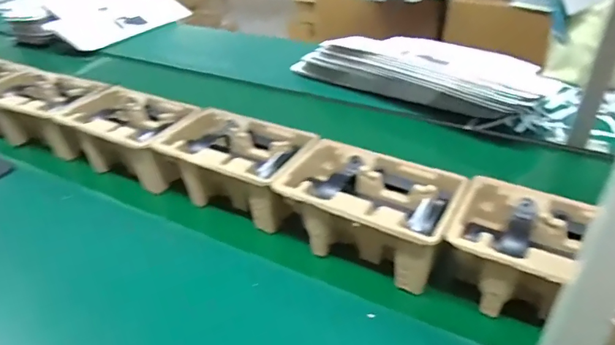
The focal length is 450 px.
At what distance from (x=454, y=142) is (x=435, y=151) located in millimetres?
56

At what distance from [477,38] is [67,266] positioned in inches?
58.89

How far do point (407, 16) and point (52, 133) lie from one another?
1.383 meters

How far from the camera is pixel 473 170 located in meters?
0.979

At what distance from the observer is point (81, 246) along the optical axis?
0.720 metres

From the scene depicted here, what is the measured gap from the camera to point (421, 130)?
1.006 meters

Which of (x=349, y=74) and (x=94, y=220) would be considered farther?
(x=349, y=74)

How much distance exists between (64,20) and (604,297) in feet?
5.037

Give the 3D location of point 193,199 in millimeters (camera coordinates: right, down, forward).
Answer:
(-185, 43, 730)

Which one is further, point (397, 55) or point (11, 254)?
point (397, 55)

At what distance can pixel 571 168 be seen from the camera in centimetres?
83.1

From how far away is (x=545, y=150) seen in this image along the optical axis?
85.3cm

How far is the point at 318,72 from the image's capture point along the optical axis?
113.2 cm

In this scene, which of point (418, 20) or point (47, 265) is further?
point (418, 20)

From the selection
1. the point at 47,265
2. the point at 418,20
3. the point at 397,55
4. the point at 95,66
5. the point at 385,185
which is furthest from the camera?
the point at 418,20

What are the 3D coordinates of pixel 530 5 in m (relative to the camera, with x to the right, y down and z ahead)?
(0.712, -0.532, 1.437)

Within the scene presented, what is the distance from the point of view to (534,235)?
0.550m

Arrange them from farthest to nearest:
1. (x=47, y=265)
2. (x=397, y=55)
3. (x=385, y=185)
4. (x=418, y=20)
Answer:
1. (x=418, y=20)
2. (x=397, y=55)
3. (x=47, y=265)
4. (x=385, y=185)

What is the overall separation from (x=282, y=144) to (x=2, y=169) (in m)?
0.528

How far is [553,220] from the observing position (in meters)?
0.538

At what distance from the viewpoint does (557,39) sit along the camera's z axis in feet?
3.721

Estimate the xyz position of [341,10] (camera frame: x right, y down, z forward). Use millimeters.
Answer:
(142, -682, 1889)

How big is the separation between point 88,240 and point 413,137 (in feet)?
2.270
